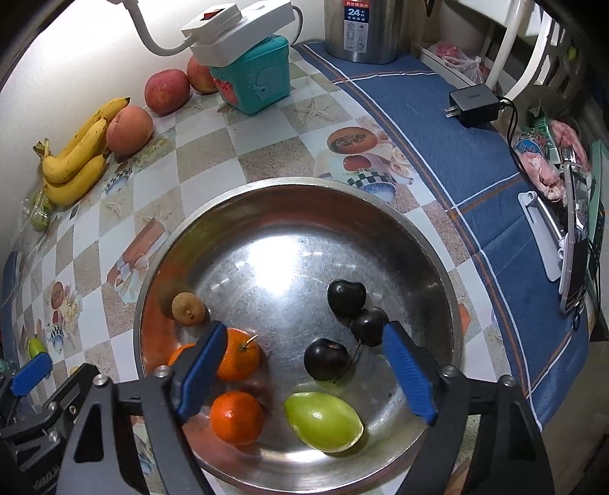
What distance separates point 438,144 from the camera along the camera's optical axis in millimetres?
202

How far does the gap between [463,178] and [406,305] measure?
0.150 metres

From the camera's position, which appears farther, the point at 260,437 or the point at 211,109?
the point at 211,109

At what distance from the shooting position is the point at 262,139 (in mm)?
214

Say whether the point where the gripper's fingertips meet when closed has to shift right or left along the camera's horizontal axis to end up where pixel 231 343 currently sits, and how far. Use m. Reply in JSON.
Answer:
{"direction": "left", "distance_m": 0.046}

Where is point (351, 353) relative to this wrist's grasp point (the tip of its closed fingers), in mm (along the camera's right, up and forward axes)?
(33, -29, 26)

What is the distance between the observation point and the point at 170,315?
0.523 ft

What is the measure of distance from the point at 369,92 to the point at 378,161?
128mm

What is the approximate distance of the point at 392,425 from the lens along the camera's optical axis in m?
0.128

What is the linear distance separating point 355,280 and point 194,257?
124 millimetres

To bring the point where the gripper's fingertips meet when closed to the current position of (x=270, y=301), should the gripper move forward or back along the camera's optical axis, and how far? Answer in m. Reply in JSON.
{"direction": "forward", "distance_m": 0.041}

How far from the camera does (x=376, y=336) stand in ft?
0.466

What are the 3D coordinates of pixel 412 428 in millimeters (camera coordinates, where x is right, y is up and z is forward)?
(73, -111, 114)

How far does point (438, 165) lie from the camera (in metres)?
0.193

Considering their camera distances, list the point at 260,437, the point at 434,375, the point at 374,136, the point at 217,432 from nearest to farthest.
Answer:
1. the point at 434,375
2. the point at 217,432
3. the point at 260,437
4. the point at 374,136

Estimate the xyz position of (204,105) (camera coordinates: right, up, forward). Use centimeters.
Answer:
(-13.6, 21.6, 24.8)

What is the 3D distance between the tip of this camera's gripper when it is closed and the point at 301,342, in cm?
3.8

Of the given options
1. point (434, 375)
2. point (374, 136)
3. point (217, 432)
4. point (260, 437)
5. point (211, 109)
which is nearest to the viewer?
point (434, 375)

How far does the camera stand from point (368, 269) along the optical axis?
0.169 metres

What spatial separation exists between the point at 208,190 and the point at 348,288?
0.153 metres

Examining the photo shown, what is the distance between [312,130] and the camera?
0.700 ft

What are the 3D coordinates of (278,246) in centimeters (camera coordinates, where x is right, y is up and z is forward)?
(-2.0, 1.2, 18.0)

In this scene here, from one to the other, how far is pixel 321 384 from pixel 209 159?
0.757ft

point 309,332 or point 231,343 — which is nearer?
point 231,343

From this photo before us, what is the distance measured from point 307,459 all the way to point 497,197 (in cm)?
30.5

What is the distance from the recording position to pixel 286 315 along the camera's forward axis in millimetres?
167

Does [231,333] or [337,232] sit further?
[337,232]
